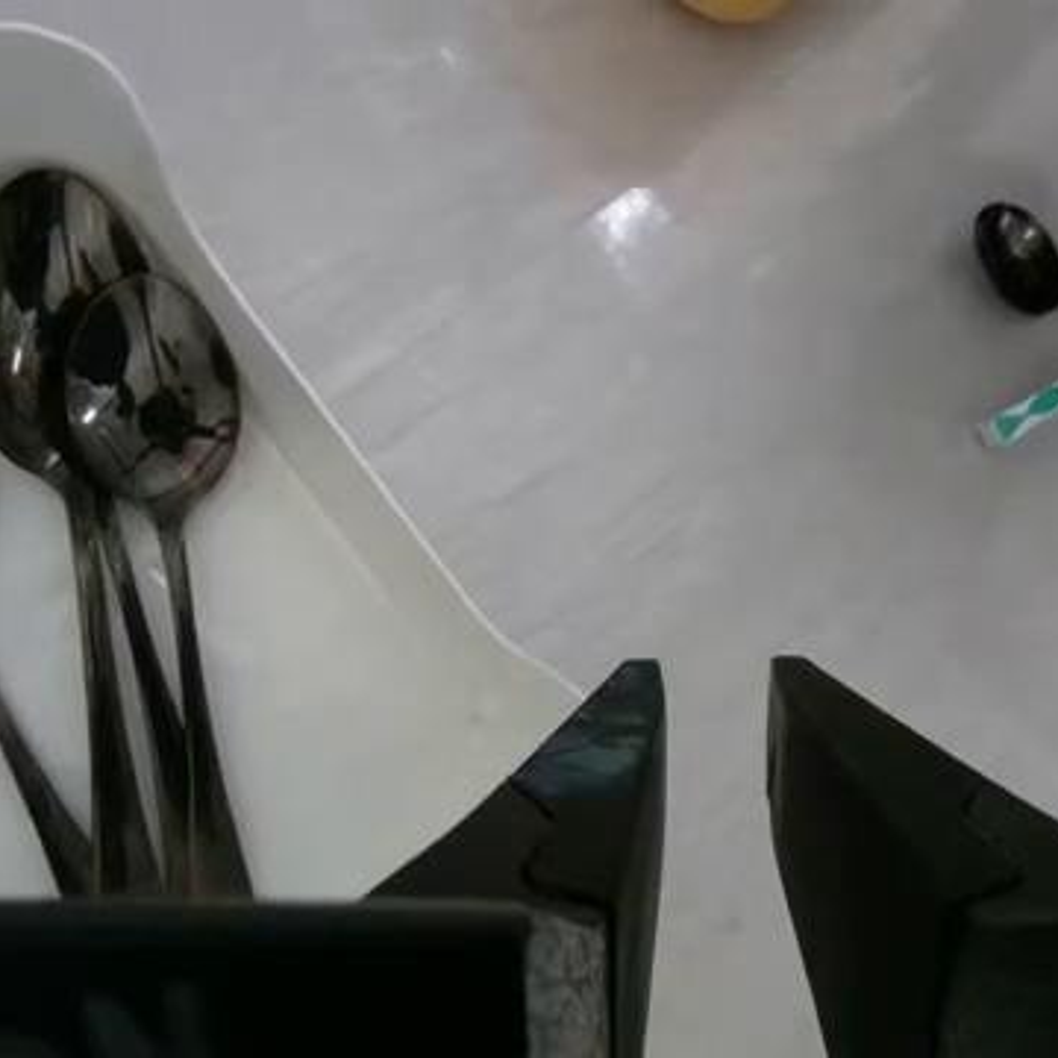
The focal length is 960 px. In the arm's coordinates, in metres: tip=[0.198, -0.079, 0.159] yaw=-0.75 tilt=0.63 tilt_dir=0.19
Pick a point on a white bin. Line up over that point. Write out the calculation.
White bin: pixel (401, 636)
Going straight down, the gripper lands at: (414, 690)
Offset right in the picture ≈ -0.004 m
Offset up in the picture ≈ 0.016 m
Picture right, in the arm's axes = (cos(yaw), sin(yaw)) = (cos(-0.75), sin(-0.75)) = (0.732, -0.682)
Picture up, in the arm's axes = (-sin(yaw), cos(yaw)) = (0.682, 0.732)
Move = offset right × picture right + offset up × picture up = -0.004 × (0.732, -0.682) + 0.016 × (0.682, 0.732) = (0.008, 0.014) m
Goal = tip + move = (0.198, -0.079) + (0.008, 0.014) = (0.206, -0.065) m
Distance to move = √(0.008² + 0.014²) = 0.016 m
Lined up to begin with (within 0.02 m)? 0.016 < 0.02, so yes
